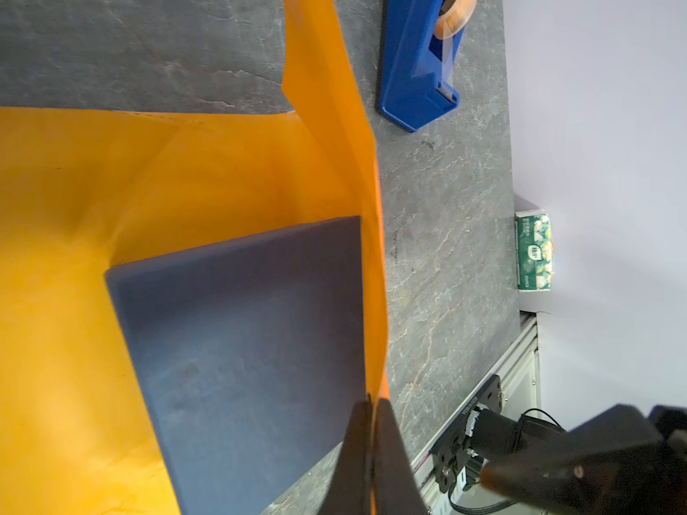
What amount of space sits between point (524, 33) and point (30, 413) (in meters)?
0.76

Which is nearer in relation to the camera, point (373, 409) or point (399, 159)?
point (373, 409)

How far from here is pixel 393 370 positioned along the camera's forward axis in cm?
33.0

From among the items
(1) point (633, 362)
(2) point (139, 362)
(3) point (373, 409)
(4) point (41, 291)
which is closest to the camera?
(3) point (373, 409)

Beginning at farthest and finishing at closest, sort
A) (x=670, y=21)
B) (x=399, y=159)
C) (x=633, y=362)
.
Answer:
(x=633, y=362) → (x=670, y=21) → (x=399, y=159)

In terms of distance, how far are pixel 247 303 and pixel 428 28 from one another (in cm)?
27.6

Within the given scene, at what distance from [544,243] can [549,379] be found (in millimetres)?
323

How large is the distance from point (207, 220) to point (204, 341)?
0.10 m

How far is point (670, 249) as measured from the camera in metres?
0.44

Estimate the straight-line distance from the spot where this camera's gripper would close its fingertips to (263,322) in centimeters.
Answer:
7.7

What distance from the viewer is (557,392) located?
24.76 inches

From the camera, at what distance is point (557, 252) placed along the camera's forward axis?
56.0 cm

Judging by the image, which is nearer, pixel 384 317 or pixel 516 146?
pixel 384 317

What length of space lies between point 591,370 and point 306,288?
2.318 ft

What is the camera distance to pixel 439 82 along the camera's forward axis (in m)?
0.25

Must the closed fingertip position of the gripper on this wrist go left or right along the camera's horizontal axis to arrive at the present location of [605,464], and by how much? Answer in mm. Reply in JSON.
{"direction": "right", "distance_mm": 118}

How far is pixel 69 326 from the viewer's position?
167mm

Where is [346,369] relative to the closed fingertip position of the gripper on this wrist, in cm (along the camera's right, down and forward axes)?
(-0.4, 1.6, 9.1)

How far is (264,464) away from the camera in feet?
0.51

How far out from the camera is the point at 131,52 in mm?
178

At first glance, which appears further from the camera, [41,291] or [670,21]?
[670,21]

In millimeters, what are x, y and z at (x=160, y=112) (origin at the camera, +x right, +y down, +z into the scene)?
(-111, -83, 187)

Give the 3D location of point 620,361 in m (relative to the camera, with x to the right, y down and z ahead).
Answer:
(0.546, 0.192, 0.531)

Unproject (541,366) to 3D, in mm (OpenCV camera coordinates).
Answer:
(461, 237, 642)

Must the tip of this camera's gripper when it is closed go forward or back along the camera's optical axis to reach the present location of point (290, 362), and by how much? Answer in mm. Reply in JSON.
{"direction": "forward", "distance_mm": 68}

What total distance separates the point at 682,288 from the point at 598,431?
54.8 cm

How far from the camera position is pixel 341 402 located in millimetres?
184
